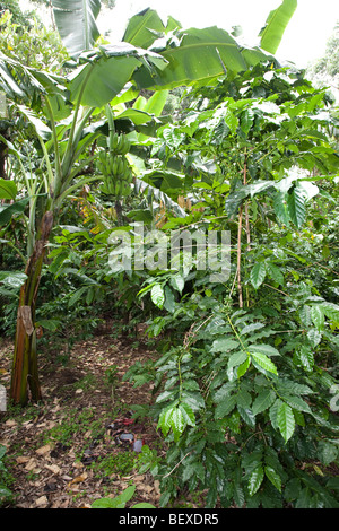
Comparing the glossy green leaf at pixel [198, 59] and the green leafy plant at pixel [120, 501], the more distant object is the glossy green leaf.
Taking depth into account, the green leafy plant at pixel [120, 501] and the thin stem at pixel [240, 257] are 1.51 m apart.
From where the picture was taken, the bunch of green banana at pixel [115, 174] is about 2.97 m away.
